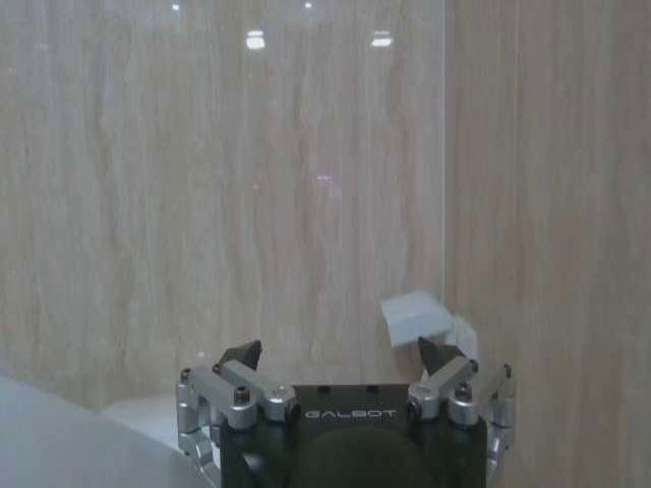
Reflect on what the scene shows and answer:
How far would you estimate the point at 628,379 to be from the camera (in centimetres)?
29.1

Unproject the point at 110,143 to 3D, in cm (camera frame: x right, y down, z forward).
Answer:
(-44.6, -15.7, 67.5)

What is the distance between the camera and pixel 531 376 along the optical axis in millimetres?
423

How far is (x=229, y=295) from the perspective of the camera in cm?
70.4

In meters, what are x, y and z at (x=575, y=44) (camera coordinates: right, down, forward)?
(0.260, -0.159, 0.346)

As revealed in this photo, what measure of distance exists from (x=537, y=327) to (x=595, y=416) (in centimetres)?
9.8

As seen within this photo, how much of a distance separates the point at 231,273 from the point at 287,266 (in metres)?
0.12

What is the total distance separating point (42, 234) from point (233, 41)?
0.50m

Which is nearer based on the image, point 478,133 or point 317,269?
point 478,133

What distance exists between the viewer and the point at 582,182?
33.8 centimetres

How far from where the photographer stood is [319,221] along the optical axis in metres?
0.70

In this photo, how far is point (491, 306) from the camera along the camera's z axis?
0.52 meters

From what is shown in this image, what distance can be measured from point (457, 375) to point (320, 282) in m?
0.56

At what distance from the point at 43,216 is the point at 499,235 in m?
0.87

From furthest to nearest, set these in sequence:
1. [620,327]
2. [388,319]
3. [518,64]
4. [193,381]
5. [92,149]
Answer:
[92,149] → [388,319] → [518,64] → [620,327] → [193,381]

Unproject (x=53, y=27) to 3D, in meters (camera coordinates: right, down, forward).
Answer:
(-0.551, -0.328, 0.664)

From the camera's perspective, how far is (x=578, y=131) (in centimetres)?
34.4

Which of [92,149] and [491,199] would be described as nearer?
[491,199]

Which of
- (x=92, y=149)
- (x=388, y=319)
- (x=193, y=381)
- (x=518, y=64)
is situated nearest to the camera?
(x=193, y=381)

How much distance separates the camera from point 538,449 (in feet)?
1.35

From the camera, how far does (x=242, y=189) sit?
2.259 feet

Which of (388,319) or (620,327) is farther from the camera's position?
(388,319)

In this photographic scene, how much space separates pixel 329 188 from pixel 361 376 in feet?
1.03
